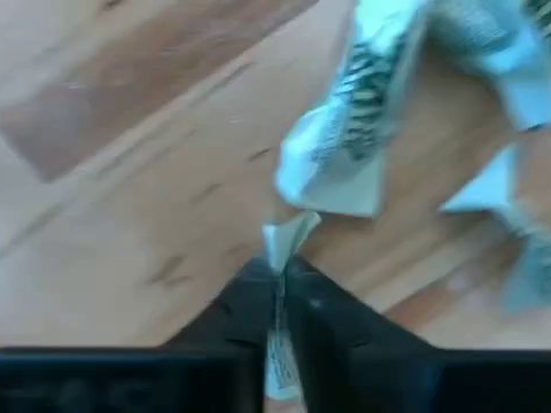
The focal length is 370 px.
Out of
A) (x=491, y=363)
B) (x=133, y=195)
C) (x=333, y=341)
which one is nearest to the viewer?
(x=491, y=363)

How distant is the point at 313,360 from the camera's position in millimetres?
71

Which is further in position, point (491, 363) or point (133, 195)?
point (133, 195)

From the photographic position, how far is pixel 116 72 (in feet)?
0.259

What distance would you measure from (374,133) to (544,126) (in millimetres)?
42

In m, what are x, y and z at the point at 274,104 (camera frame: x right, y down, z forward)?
(0.000, -0.023, 0.086)

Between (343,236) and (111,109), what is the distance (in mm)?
64

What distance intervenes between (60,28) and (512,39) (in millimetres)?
97

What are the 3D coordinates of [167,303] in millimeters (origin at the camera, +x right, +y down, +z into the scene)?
(-29, 26, 97)

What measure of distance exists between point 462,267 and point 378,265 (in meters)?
0.023

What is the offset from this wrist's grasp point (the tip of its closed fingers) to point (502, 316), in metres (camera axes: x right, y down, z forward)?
(0.064, 0.012, 0.002)

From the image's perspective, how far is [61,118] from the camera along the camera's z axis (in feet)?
0.262

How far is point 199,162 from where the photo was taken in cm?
8.7

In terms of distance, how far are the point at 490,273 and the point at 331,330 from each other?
64 mm

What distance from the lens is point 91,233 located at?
0.089 meters

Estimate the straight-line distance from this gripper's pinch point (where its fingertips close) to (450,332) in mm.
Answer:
52

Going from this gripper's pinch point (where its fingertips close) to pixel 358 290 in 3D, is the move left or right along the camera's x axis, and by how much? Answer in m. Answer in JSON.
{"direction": "right", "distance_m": 0.021}

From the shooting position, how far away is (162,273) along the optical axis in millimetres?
95

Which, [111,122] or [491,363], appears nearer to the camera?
[491,363]

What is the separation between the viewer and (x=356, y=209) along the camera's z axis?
94 mm

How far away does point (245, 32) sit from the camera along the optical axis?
0.081 meters

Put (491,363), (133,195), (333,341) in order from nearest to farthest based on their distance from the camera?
(491,363), (333,341), (133,195)

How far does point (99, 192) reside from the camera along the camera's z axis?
86 millimetres

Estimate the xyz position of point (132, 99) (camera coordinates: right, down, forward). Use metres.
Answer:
(-0.032, -0.024, 0.081)

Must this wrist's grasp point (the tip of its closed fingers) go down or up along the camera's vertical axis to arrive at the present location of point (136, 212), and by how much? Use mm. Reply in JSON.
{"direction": "up", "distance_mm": 19}

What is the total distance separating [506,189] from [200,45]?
8.2 cm
